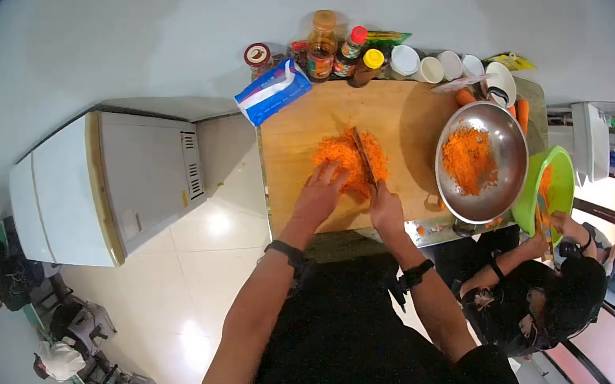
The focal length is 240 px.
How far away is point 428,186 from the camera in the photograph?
66.4 cm

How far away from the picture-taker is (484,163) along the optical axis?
0.623 metres

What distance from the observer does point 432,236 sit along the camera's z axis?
0.718 meters

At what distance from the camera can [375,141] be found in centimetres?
61.7

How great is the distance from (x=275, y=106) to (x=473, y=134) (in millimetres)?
597

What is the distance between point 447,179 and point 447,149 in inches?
3.52

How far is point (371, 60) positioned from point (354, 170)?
0.269 metres

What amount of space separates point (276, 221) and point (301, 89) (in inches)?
14.02

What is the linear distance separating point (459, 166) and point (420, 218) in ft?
0.676

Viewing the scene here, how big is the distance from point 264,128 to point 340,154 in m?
0.209

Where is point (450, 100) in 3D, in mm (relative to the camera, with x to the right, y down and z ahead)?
(426, -277, 592)

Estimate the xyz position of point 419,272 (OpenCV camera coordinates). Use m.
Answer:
(0.232, 0.167, 0.445)

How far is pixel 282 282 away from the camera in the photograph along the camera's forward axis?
15.06 inches

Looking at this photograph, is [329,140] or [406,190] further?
[406,190]

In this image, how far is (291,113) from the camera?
2.017 feet

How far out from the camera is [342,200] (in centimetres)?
66.6

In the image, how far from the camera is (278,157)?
64.4cm

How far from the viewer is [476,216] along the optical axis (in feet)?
2.207

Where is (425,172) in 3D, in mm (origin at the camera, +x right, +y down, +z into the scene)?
(347, -59, 653)
